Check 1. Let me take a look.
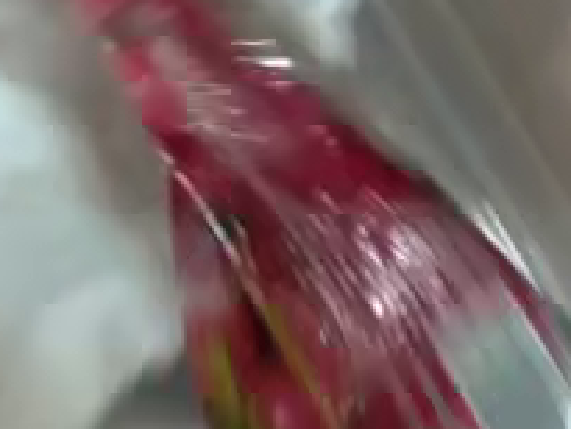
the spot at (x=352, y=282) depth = 181 mm
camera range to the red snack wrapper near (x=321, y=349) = 177 mm
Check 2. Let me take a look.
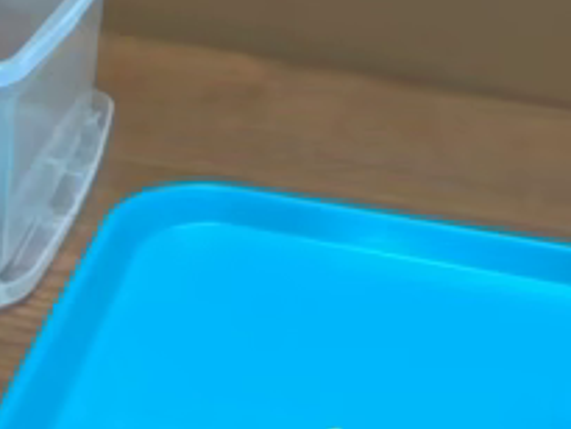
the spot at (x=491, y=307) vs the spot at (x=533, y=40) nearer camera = The spot at (x=491, y=307)
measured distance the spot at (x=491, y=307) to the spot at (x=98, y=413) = 179 mm
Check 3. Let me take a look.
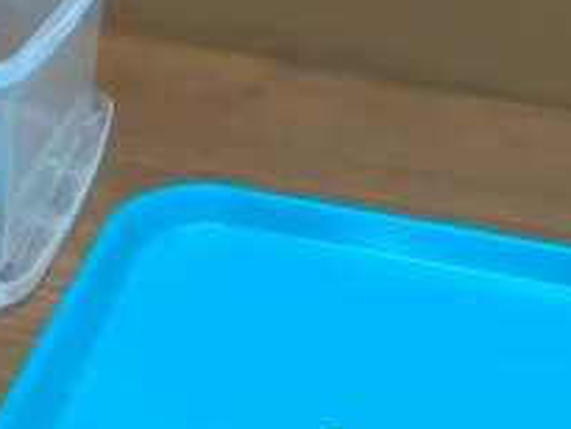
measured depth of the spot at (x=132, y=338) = 360 mm
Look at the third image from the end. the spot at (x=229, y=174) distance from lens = 191 mm
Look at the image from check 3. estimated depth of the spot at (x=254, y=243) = 423 mm
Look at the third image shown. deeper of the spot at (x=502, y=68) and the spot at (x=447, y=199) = The spot at (x=502, y=68)
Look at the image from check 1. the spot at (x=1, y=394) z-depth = 209 mm
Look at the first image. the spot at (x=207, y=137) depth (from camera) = 194 mm
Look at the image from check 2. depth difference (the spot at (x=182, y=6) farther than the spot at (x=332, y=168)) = 104 mm
